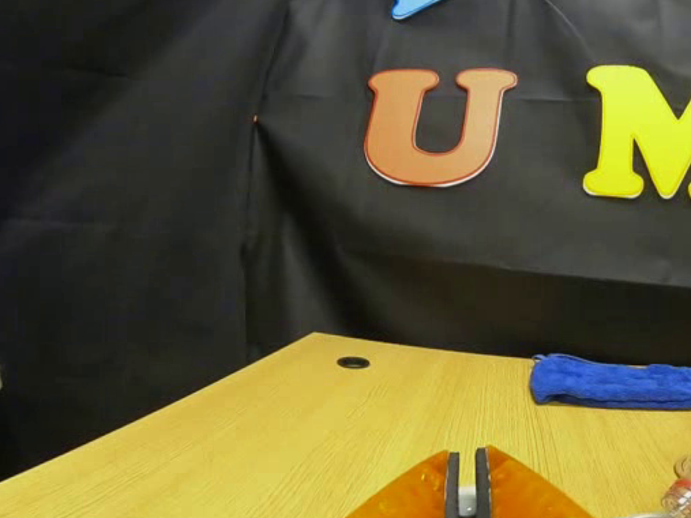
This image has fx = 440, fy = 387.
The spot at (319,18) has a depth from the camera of 937 millimeters.
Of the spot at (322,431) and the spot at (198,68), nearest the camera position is the spot at (322,431).
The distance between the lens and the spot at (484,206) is 745 millimeters.
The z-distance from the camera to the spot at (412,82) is 845 millimeters.
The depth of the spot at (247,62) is 903 millimeters.
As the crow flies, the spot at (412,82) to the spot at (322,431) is 766 millimeters.
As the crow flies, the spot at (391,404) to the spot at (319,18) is 984 millimeters.
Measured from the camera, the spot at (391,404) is 516 millimeters away.
